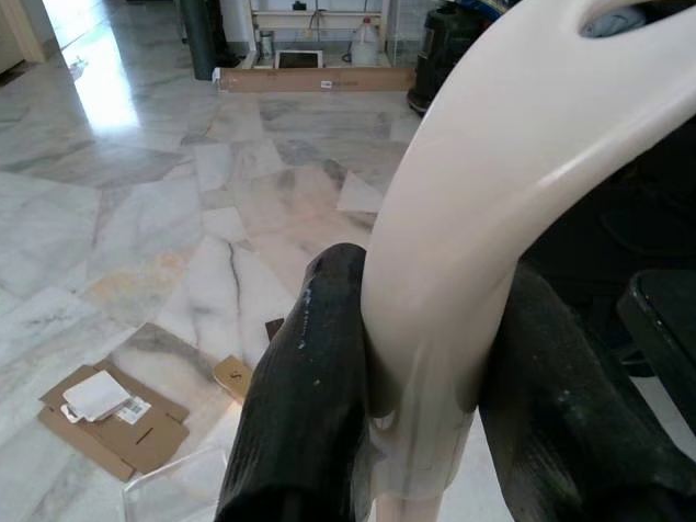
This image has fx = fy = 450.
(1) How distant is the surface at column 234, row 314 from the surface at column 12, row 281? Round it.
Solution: about 0.57 m
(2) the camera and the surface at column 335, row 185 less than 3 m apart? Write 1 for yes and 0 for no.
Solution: 1
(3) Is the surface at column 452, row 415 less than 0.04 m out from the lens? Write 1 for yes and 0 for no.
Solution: 0
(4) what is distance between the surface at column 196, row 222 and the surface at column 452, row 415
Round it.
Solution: about 1.27 m
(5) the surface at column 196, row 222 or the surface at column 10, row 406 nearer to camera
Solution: the surface at column 10, row 406
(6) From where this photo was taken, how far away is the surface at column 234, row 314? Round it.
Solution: about 1.00 m
